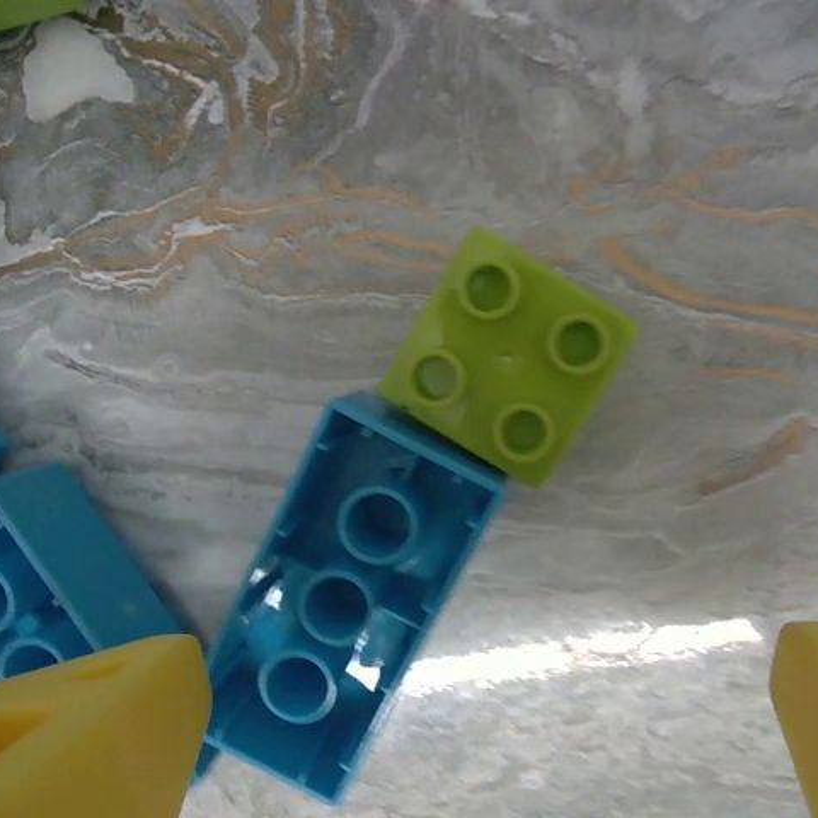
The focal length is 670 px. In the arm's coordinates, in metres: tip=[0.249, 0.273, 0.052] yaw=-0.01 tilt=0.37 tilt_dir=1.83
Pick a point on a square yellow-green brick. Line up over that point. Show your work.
Square yellow-green brick: at (512, 355)
Spot straight below the gripper: (508, 574)
Error right in the picture ≈ 0.003 m
Error up in the picture ≈ 0.043 m
Picture right, in the arm's axes = (cos(yaw), sin(yaw)) = (cos(-0.01), sin(-0.01)) = (1.000, -0.010)
Picture up, in the arm's axes = (-sin(yaw), cos(yaw)) = (0.010, 1.000)
Move = error right × picture right + error up × picture up = 0.003 × (1.000, -0.010) + 0.043 × (0.010, 1.000) = (0.003, 0.043) m
Target = tip + move = (0.249, 0.273) + (0.003, 0.043) = (0.252, 0.316) m
Distance to move = √(0.003² + 0.043²) = 0.043 m
Lined up before the move (within 0.02 m)? 0.043 ≥ 0.02, so no
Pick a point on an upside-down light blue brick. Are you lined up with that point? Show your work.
Upside-down light blue brick: at (353, 614)
Spot straight below the gripper: (508, 574)
Error right in the picture ≈ -0.026 m
Error up in the picture ≈ -0.001 m
Picture right, in the arm's axes = (cos(yaw), sin(yaw)) = (cos(-0.01), sin(-0.01)) = (1.000, -0.010)
Picture up, in the arm's axes = (-sin(yaw), cos(yaw)) = (0.010, 1.000)
Move = error right × picture right + error up × picture up = -0.026 × (1.000, -0.010) + (-0.001) × (0.010, 1.000) = (-0.026, -0.001) m
Target = tip + move = (0.249, 0.273) + (-0.026, -0.001) = (0.223, 0.272) m
Distance to move = √((-0.026)² + (-0.001)²) = 0.026 m
Lined up (within 0.02 m)? 0.026 ≥ 0.02, so no
